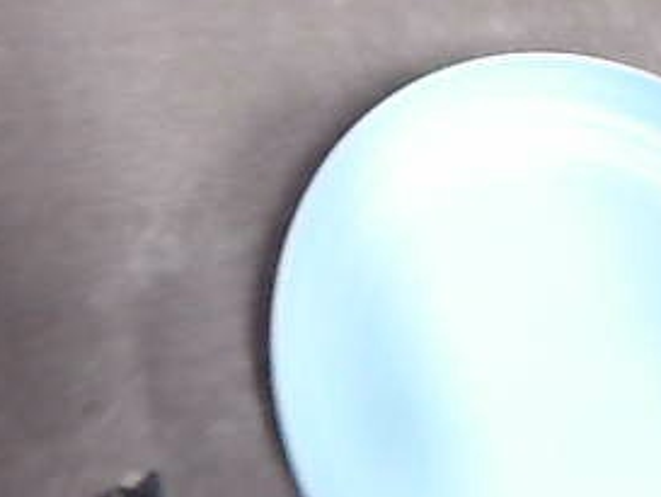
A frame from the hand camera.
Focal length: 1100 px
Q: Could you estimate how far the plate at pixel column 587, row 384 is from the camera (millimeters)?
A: 318 mm
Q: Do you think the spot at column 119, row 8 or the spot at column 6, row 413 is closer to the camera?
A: the spot at column 6, row 413
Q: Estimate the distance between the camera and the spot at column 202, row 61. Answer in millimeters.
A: 340 mm
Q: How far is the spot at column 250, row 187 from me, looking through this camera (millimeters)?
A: 326 mm
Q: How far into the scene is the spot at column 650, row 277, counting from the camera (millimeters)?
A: 339 mm
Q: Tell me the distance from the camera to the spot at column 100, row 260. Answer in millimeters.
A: 306 mm
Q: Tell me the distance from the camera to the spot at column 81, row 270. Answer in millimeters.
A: 304 mm
